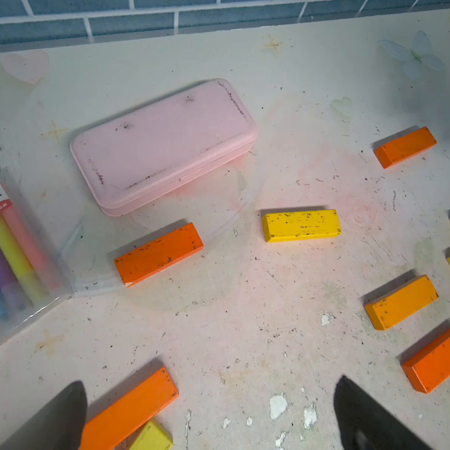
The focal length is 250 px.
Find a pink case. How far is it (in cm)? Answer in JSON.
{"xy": [156, 147], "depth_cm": 27.0}
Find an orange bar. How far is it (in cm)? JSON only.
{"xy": [141, 404], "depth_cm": 22.6}
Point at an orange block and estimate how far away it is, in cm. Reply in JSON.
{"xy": [449, 352], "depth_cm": 27.8}
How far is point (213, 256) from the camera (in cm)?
27.9
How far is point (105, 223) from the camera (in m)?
0.272
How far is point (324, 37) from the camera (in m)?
0.393
